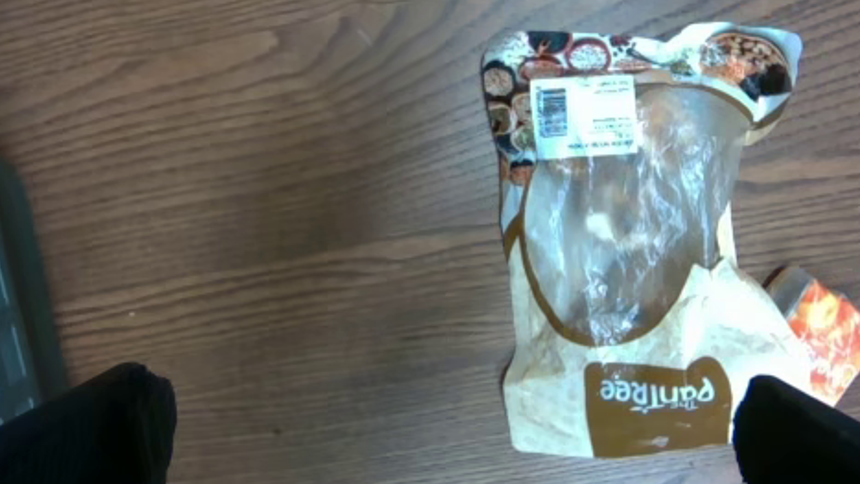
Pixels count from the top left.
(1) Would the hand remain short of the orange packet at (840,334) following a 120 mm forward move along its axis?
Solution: Yes.
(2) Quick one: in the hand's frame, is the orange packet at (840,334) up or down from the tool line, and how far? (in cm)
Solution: In the gripper's frame, the vertical correction needed to align with the orange packet at (840,334) is 12.2 cm down.
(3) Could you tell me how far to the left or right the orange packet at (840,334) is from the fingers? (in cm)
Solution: Roughly 19.6 cm to the right for the orange packet at (840,334).
